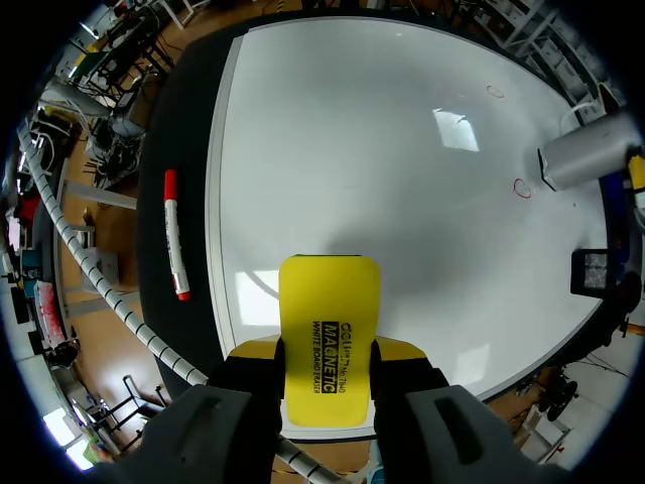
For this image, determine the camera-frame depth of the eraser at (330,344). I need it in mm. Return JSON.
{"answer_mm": 92}
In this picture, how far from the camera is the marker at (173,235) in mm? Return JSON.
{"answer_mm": 178}
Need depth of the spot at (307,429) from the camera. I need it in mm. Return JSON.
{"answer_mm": 174}
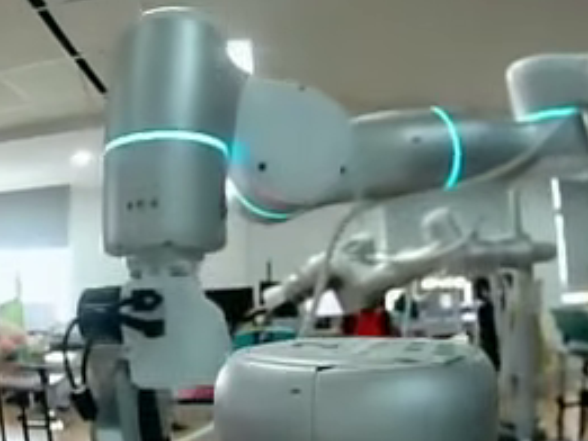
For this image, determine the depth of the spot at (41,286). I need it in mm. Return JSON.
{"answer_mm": 4294}
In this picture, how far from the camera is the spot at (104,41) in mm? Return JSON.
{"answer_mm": 2770}
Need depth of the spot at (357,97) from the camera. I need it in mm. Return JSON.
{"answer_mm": 3811}
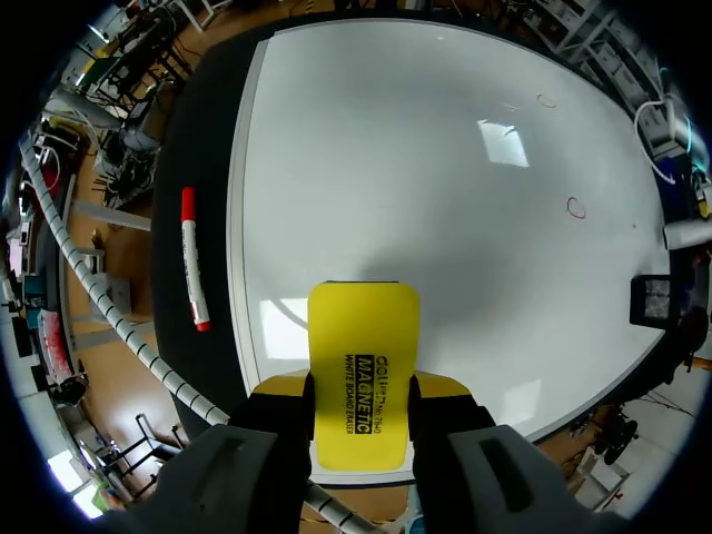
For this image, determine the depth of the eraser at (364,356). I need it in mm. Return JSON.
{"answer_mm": 91}
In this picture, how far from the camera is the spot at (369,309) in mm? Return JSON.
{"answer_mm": 92}
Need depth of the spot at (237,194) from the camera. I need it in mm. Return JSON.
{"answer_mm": 182}
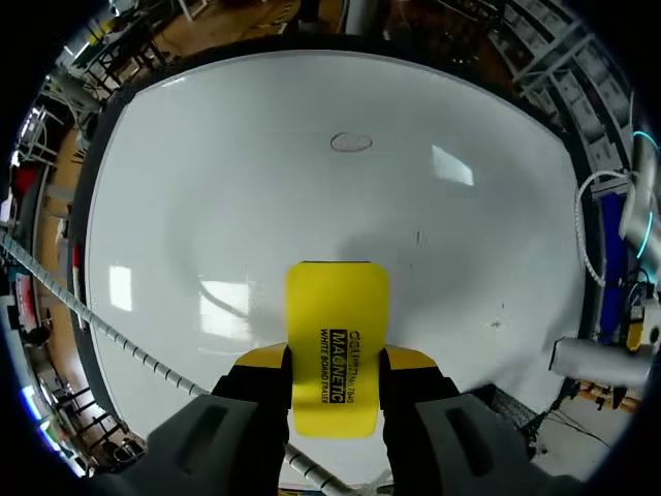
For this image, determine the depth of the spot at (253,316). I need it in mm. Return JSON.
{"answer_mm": 174}
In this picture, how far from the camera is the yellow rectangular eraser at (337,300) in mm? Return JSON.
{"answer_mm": 93}
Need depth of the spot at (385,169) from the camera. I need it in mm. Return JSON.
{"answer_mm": 188}
